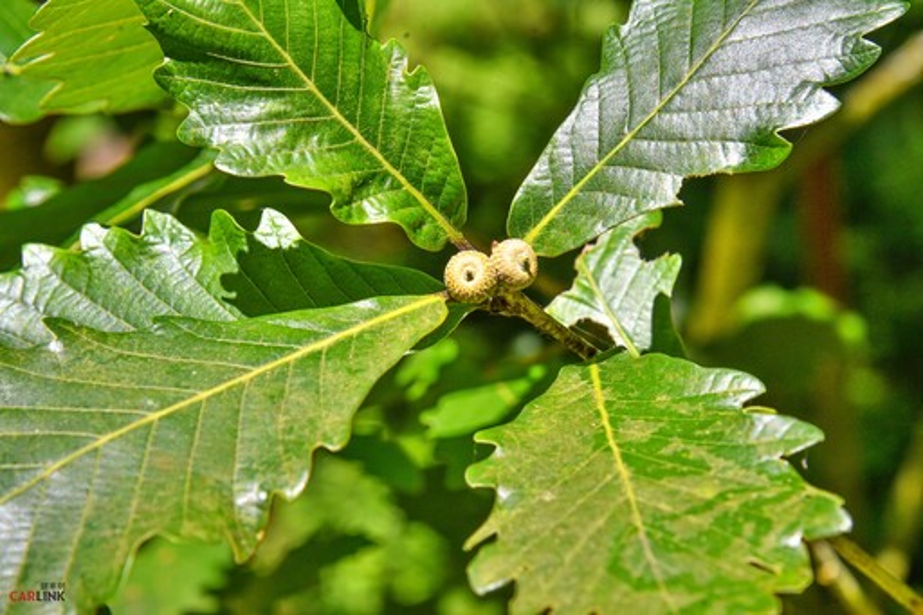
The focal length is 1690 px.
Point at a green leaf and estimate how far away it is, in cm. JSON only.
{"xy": [649, 496], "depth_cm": 32.6}
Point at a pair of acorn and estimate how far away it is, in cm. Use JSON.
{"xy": [491, 271], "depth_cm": 36.9}
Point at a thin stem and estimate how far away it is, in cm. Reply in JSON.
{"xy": [539, 321], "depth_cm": 38.3}
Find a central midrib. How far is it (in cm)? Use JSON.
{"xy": [628, 487], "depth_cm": 32.9}
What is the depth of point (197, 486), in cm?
33.8
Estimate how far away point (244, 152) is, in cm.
37.7
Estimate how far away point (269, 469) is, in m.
0.340
